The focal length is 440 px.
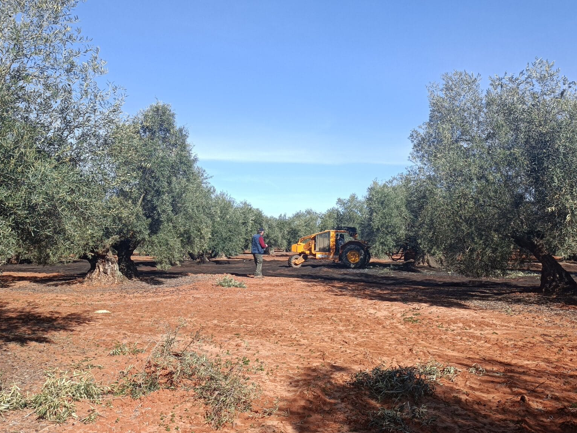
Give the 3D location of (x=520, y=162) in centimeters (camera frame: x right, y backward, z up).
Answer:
(724, -1341, 167)

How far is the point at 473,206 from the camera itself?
14.5 meters

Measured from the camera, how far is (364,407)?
6254 mm

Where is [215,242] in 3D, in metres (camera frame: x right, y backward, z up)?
(-6.29, -38.72, -2.27)

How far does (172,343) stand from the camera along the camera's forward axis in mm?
7899

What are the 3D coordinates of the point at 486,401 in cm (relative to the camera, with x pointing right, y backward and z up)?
(286, -624, -267)

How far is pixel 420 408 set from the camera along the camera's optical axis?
5.89m

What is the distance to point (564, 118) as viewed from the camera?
1265 cm

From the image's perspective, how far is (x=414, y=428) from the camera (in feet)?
18.2

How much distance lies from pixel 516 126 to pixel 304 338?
9.96 metres

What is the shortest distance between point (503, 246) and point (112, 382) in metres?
12.8

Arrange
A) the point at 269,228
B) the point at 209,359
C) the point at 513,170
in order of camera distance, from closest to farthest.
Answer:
the point at 209,359 < the point at 513,170 < the point at 269,228

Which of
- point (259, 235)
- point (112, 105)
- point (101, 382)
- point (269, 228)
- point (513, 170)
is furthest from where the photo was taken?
point (269, 228)

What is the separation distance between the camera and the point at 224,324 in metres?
12.0

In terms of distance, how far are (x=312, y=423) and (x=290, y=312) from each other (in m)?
8.28

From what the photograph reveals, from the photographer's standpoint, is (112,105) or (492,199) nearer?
(112,105)

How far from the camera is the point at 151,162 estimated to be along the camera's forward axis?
62.4 ft

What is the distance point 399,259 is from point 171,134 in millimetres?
21996

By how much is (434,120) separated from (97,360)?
75.3ft

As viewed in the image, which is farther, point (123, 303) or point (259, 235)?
point (259, 235)

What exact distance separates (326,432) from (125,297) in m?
13.2

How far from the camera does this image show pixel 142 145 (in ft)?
59.9

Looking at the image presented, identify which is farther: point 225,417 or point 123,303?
point 123,303
